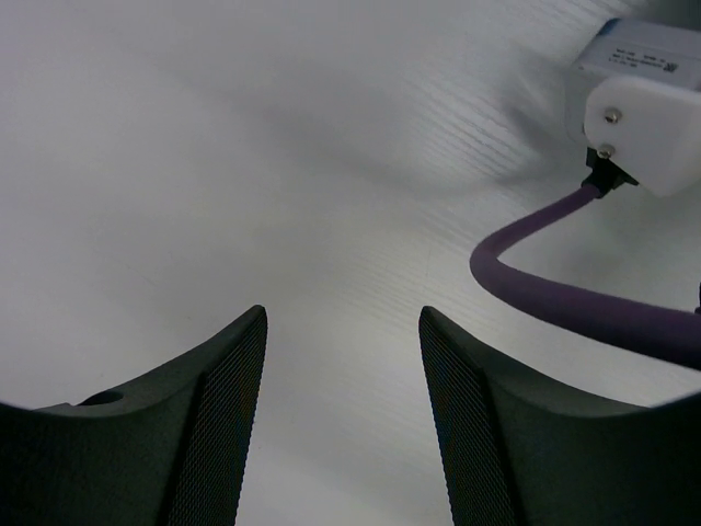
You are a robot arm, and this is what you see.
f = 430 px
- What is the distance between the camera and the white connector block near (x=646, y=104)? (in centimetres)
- 13.8 centimetres.
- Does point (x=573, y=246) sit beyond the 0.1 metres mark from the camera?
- Yes.
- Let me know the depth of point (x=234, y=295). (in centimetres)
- 26.8 centimetres.
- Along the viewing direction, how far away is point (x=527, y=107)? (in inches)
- 8.5 inches.
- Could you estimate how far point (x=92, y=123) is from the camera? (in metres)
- 0.243 metres.
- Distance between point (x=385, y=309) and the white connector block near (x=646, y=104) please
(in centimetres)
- 16.3 centimetres.
